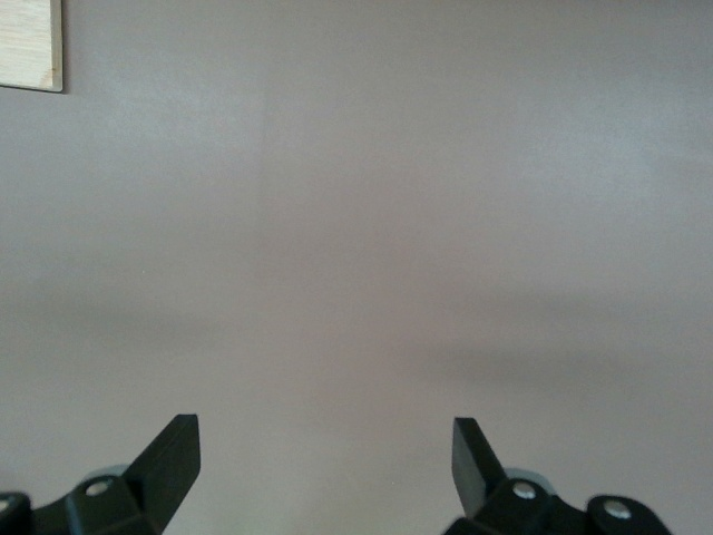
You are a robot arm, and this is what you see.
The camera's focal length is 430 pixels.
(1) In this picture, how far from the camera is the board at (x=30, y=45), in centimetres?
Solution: 48.2 centimetres
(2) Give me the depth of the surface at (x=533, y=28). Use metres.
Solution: 0.476 metres
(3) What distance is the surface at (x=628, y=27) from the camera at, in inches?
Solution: 18.7 inches
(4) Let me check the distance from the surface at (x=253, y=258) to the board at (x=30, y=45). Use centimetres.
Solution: 34.2 centimetres
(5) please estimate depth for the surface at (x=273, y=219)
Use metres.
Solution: 0.522 metres
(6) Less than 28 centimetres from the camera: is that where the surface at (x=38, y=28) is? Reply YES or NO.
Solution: NO
